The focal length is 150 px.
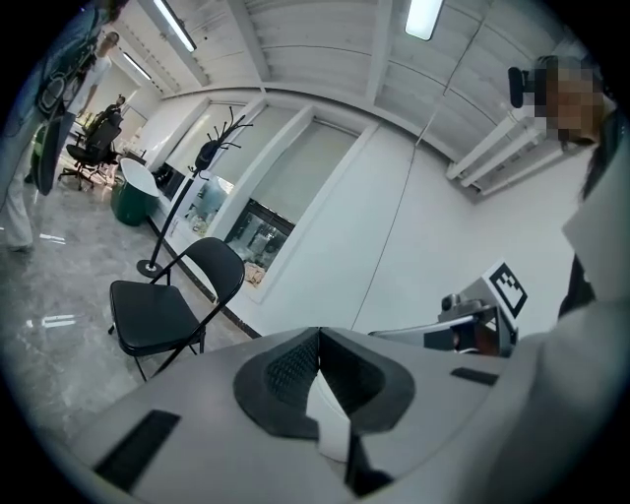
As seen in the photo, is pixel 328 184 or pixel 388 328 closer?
pixel 388 328

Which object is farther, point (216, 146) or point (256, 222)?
point (256, 222)

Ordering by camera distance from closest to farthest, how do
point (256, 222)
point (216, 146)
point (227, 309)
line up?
point (216, 146)
point (227, 309)
point (256, 222)

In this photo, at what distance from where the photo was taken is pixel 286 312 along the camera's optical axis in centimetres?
124.6

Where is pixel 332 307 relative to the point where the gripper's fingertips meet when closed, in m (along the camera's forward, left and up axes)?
(1.096, -0.114, -0.404)

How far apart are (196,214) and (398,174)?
2587 millimetres

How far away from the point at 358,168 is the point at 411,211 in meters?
0.65

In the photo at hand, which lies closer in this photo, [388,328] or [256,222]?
[388,328]

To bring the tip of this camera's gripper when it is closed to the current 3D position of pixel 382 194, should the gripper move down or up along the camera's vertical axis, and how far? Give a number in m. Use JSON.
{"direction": "up", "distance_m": 0.603}

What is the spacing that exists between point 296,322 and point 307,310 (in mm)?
149

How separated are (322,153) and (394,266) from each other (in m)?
1.46

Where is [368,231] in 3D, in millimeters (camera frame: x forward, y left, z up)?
(1239, -440, 188)

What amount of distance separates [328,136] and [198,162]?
1.47 meters

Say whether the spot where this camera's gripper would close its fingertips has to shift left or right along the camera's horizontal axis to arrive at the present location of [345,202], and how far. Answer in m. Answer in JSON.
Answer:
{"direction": "right", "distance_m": 0.239}

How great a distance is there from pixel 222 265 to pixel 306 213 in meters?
0.86

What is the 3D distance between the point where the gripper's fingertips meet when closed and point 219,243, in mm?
810

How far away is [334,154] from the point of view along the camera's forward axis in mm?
1520

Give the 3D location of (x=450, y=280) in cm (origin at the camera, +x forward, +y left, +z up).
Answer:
(109.5, -122.5, -24.6)

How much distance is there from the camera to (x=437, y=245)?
45.15 inches

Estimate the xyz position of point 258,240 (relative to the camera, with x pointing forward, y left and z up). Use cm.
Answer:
(165.6, 69.0, 15.0)

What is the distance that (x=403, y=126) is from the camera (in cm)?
118.2

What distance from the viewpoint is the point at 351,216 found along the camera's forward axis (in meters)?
1.27

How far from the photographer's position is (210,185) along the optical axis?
5.978 feet

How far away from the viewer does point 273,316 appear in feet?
4.12

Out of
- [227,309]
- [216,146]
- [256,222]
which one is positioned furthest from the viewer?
[256,222]

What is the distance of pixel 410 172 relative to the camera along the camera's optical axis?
1.25 metres

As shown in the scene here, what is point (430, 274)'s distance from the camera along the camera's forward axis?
112.8 centimetres
